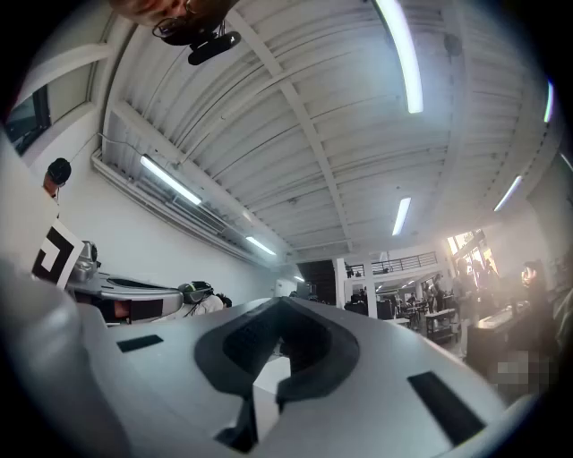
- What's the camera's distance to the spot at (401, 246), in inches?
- It's about 117.6 inches away.
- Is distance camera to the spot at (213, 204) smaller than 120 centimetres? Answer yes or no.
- no
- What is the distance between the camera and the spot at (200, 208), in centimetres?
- 245.4 centimetres.
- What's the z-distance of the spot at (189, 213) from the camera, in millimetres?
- It's about 2363 millimetres away.
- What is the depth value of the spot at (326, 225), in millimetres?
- I'd estimate 2899 millimetres.
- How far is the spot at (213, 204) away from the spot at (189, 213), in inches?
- Estimated: 20.7 inches.
